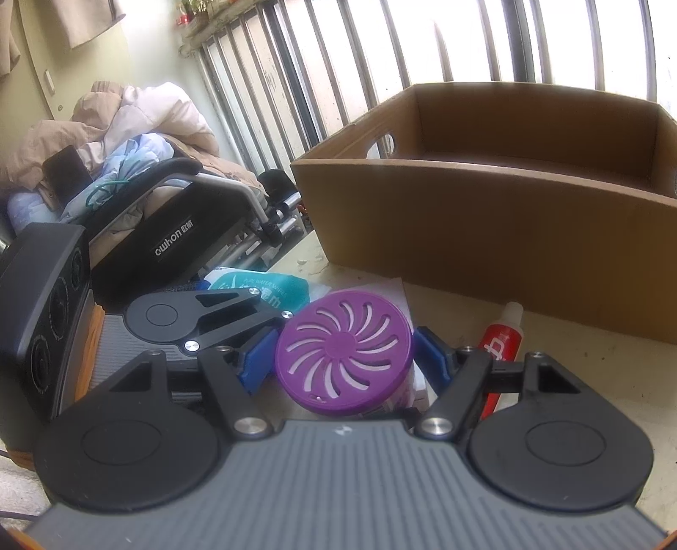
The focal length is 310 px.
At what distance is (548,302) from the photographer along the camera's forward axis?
21.7 centimetres

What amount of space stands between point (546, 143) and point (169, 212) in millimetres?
655

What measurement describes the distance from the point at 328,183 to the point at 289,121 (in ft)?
3.627

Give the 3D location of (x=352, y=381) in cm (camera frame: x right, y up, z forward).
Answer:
(0.4, -4.2, 10.2)

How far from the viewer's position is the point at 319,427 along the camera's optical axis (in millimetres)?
57

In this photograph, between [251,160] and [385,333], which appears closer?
[385,333]

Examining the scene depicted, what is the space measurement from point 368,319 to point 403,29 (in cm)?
86.4

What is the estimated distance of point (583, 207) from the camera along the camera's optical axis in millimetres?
155

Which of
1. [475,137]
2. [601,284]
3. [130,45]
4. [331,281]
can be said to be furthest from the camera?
[130,45]

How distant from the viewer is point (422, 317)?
273 millimetres

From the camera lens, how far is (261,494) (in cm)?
3.9

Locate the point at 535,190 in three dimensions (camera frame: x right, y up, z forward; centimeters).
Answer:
(12.3, 4.4, 17.1)

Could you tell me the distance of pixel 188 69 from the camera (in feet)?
4.528

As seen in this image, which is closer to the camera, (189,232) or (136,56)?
(189,232)

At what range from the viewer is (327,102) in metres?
1.031

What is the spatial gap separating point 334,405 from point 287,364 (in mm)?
24

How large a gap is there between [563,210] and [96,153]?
728 mm

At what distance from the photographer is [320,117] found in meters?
1.102

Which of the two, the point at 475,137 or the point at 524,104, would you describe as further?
the point at 475,137

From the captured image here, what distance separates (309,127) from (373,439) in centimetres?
125.6

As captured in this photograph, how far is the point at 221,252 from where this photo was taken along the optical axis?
0.648 meters

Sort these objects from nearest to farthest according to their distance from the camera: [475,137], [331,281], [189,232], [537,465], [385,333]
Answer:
[537,465] → [385,333] → [331,281] → [475,137] → [189,232]

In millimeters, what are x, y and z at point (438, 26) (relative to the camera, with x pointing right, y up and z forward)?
(249, 601, 620)
